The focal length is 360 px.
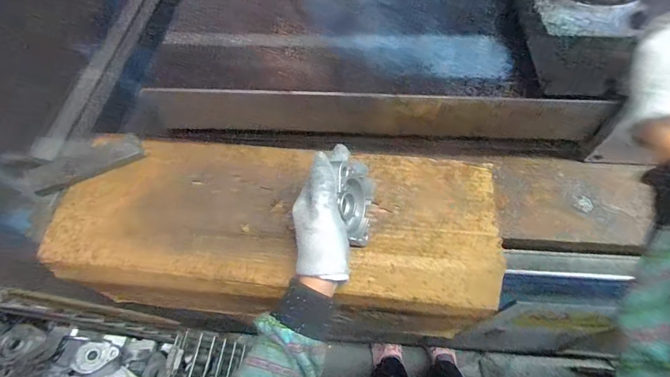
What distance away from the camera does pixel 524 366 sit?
3.295 ft

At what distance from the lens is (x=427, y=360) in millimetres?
988

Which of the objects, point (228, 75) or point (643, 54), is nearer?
point (643, 54)

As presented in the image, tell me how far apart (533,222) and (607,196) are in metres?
0.096

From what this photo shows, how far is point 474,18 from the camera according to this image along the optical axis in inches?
18.47

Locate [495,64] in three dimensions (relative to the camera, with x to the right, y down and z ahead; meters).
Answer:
(0.184, -0.143, 0.411)

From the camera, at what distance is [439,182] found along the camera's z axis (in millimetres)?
435

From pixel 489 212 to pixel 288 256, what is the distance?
0.239 m

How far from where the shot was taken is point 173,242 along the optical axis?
41.6 cm

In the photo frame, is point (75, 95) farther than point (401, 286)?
Yes

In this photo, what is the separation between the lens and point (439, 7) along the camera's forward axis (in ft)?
1.586

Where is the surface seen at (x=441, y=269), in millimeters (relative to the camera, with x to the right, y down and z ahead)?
(114, 87, 384)

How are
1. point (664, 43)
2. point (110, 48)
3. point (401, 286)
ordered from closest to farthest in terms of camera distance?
point (664, 43) < point (401, 286) < point (110, 48)

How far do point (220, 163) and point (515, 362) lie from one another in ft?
3.305

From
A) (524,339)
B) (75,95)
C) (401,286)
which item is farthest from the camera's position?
(524,339)

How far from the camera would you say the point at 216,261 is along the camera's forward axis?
413 millimetres

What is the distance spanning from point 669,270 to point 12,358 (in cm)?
87.0

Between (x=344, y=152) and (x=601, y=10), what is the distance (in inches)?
11.07

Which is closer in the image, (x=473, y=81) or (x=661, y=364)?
(x=661, y=364)

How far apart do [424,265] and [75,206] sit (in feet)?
1.392

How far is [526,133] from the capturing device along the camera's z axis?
449 mm

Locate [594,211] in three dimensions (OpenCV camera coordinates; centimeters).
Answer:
(30.4, 2.7, 41.9)

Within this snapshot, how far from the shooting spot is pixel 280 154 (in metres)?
0.462
